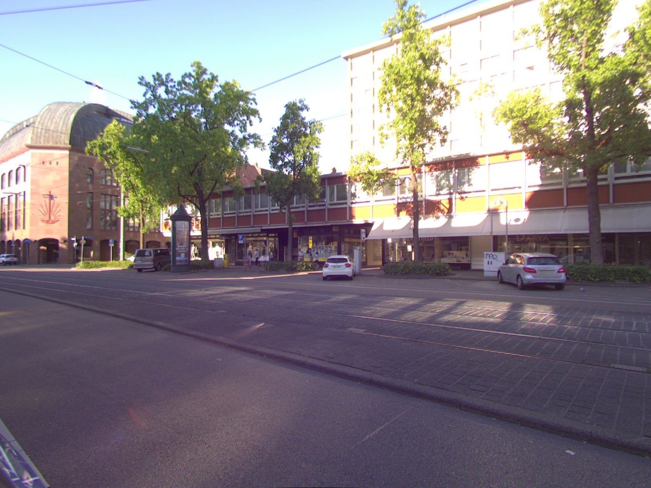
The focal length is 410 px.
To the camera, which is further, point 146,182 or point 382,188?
point 146,182

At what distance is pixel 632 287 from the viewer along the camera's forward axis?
1776 cm

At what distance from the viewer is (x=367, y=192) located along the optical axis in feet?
95.9

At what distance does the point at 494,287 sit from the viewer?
18.8 metres

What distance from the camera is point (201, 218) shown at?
37694 mm

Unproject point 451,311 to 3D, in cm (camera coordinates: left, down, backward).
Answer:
(-292, 152, -948)

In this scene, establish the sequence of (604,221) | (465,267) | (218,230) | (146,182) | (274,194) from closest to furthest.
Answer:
(604,221) < (465,267) < (274,194) < (146,182) < (218,230)

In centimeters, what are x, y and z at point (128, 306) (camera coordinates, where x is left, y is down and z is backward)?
(503, 154, -1030)

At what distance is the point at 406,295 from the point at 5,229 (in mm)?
73474

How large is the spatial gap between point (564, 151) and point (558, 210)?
4.01 meters

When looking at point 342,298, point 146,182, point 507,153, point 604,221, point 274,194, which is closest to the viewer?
point 342,298

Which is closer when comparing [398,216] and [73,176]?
[398,216]

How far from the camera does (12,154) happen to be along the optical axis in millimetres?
62237

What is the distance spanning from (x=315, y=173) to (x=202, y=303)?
21471mm

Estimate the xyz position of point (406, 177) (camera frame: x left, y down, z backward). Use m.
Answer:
(-6.19, -4.94, -31.06)

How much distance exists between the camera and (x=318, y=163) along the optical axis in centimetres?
3120

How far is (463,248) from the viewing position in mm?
31248

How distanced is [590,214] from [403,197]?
12042 millimetres

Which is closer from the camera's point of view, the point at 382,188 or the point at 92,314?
the point at 92,314

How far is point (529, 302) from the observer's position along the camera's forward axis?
12.4 m

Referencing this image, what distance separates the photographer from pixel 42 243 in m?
61.6

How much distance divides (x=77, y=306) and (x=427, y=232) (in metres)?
23.1

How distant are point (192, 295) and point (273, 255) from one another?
2480 cm
